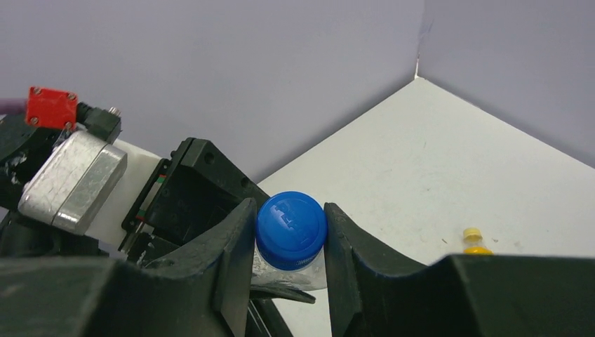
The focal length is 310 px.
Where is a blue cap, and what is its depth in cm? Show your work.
Pixel: (292, 227)
Opposite edges: (291, 192), (291, 269)
Size in pixels = 269 − 192 = 77 px
Actual size ≈ 3.2 cm
Distance from the camera = focal length × actual size / size in pixels = 310 × 3.2 / 77 = 12.9 cm
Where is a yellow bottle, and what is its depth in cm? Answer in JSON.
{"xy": [469, 243], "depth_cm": 58.4}
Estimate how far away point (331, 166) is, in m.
0.78
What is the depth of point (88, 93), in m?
0.46
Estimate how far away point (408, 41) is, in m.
0.81
